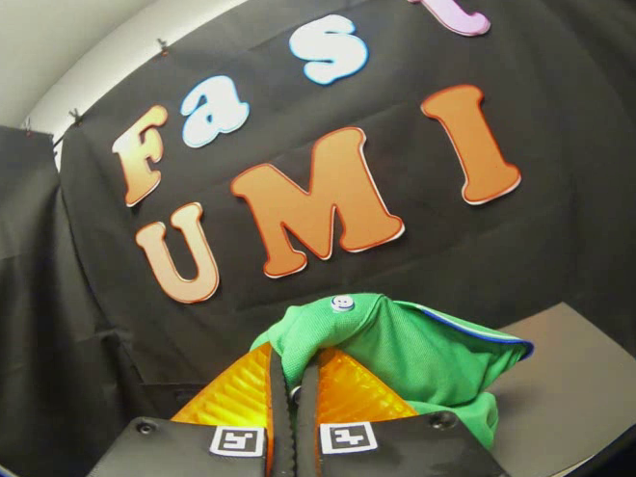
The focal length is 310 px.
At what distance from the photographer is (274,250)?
2.843 feet

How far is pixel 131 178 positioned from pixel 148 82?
1.522 feet

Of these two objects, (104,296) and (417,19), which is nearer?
(417,19)

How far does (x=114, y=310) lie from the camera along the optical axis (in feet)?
3.428

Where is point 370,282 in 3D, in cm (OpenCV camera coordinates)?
(13.9, 13.6, 81.0)

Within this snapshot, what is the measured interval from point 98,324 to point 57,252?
40.6 cm

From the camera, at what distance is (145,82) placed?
3.152ft

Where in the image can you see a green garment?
(414, 359)

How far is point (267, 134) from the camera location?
845 millimetres

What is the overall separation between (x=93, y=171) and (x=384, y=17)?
4.426 ft

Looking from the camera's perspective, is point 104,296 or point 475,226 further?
point 104,296

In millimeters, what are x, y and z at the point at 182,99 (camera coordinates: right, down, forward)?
(-475, -554, 915)

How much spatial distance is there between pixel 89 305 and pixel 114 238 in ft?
1.190

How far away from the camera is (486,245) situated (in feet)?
2.372

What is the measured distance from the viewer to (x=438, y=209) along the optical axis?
747mm

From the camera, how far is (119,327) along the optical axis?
1041 millimetres

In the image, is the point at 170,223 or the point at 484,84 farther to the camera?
the point at 170,223

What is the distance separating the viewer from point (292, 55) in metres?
0.797
